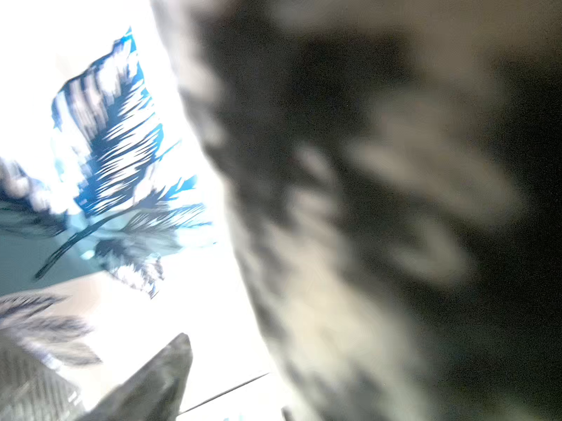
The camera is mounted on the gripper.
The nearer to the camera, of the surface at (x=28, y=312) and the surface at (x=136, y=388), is the surface at (x=136, y=388).
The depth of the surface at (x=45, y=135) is twenty-one centimetres.
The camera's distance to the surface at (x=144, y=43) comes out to twenty centimetres.
